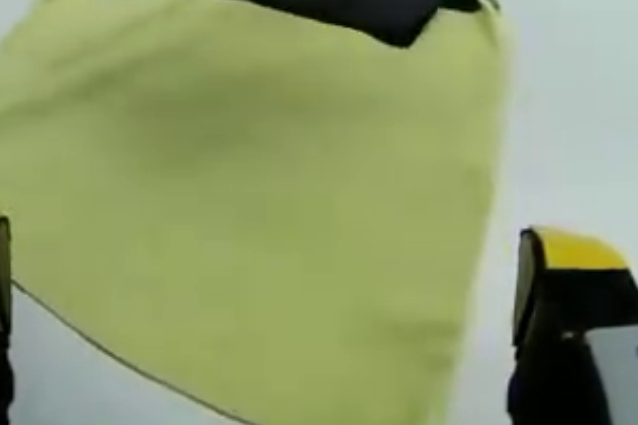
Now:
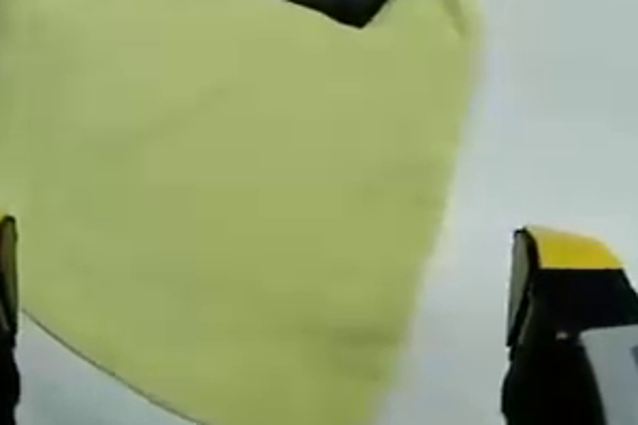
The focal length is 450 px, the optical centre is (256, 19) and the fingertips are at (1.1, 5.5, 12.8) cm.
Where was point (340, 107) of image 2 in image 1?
[386, 120]
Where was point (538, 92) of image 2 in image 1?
[566, 103]
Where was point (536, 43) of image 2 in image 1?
[561, 57]
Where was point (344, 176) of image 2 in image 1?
[392, 184]
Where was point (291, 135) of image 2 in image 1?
[339, 146]
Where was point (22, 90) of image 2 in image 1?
[61, 112]
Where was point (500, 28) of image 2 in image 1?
[525, 45]
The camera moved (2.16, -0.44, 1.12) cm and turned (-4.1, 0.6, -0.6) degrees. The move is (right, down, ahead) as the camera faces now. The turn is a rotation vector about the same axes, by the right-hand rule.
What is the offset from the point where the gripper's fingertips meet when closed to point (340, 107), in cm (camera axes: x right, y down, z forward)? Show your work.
Match in image 1: (386, 120)
Lens distortion: too large to triangulate
Depth by eye ~ 19.5 cm
Right of the camera = (x - centre x) * depth / focal length = (340 - 256) * 19.5 / 450 = 3.6 cm
Down from the camera = (y - centre y) * depth / focal length = (107 - 19) * 19.5 / 450 = 3.8 cm
Offset = (right, down, depth) - fingertips = (3.6, 3.8, 19.5) - (1.1, 5.5, 12.8) = (2.5, -1.7, 6.7) cm
Between the fingers? no
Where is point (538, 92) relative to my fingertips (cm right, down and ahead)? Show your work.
Match in image 1: (566, 103)
Lens distortion: too large to triangulate
Depth by eye ~ 17.5 cm
Right of the camera ~ 12.9 cm
Down from the camera ~ 3.4 cm
Offset = (right, down, depth) - fingertips = (12.9, 3.4, 17.5) - (1.1, 5.5, 12.8) = (11.8, -2.1, 4.7) cm
Between the fingers? no
